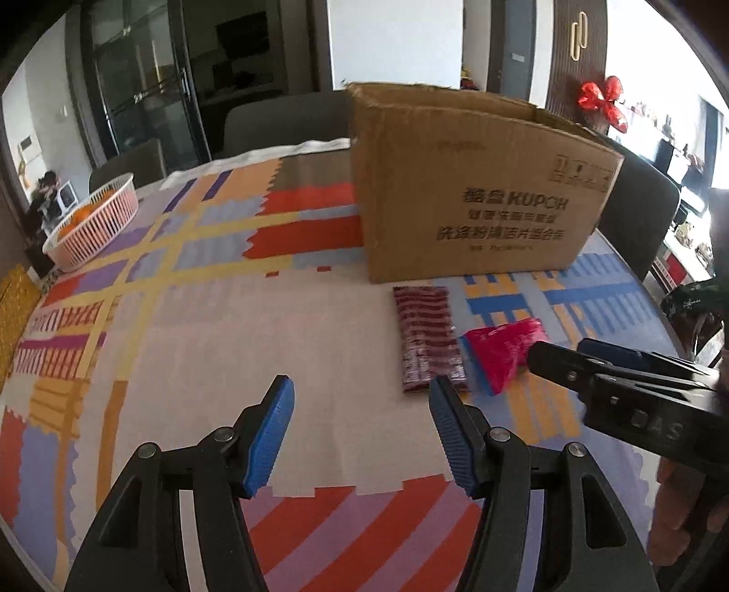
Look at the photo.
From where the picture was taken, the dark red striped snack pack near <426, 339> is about 0.198 m away.
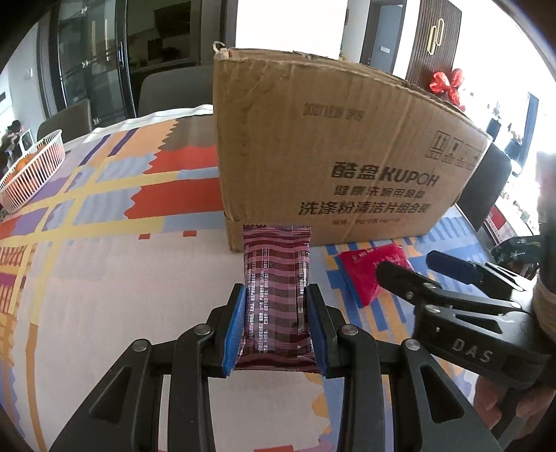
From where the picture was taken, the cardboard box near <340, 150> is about 0.112 m away.
